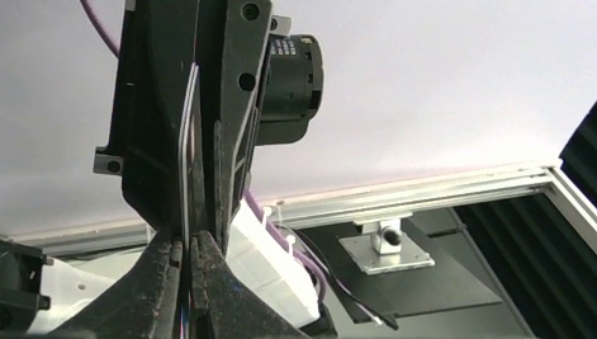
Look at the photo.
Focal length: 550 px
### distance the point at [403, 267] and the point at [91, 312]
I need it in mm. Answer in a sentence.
As the crow flies, the point at [403, 267] to the point at [91, 312] is 883 mm.

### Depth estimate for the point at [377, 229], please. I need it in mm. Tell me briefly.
The point at [377, 229] sits 951 mm from the camera.

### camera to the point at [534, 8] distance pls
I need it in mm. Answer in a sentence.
From the viewpoint of this photo, the point at [534, 8] is 725 mm away.

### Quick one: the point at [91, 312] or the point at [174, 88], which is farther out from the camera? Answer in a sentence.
From the camera's viewpoint, the farther of the point at [174, 88] and the point at [91, 312] is the point at [174, 88].

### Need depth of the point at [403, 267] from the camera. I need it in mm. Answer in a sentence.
From the viewpoint of this photo, the point at [403, 267] is 932 mm away.

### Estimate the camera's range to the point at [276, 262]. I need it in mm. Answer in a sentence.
The point at [276, 262] lies at roughly 459 mm from the camera.

